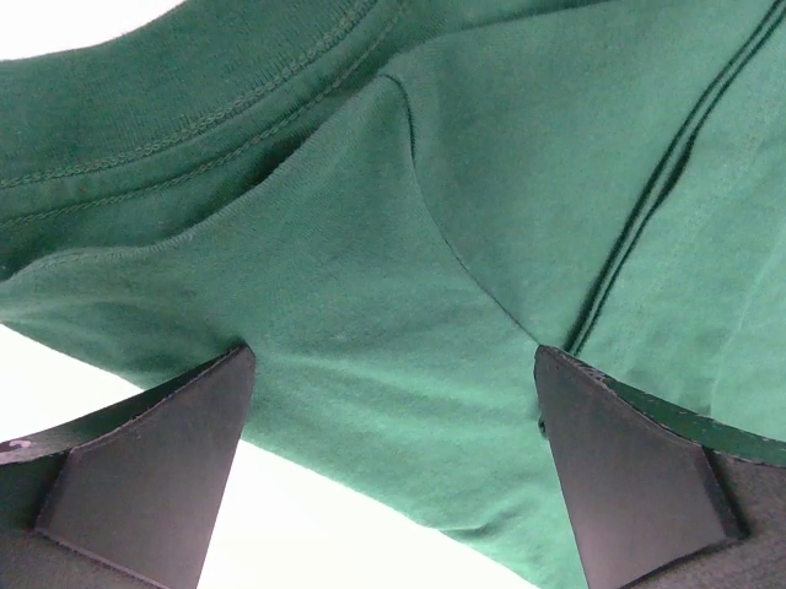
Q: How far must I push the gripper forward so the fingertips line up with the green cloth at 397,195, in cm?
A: The green cloth at 397,195: 3.5 cm.
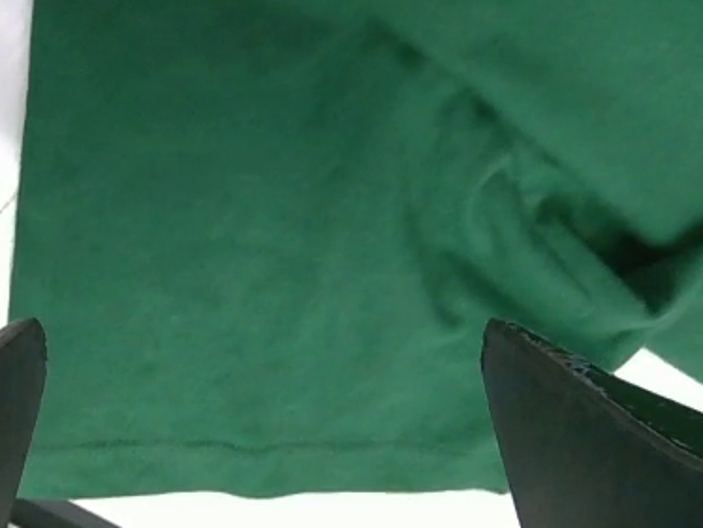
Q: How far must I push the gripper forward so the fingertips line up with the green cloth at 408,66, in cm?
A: The green cloth at 408,66: 7.1 cm.
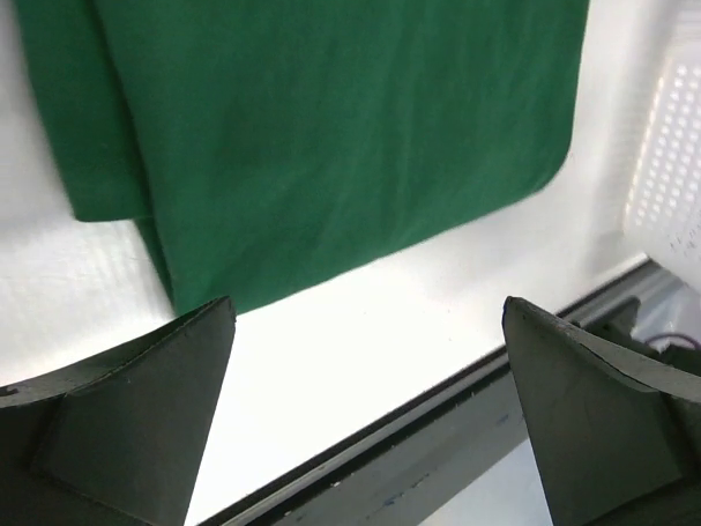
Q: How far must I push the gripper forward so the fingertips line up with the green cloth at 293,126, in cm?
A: The green cloth at 293,126: 8.4 cm.
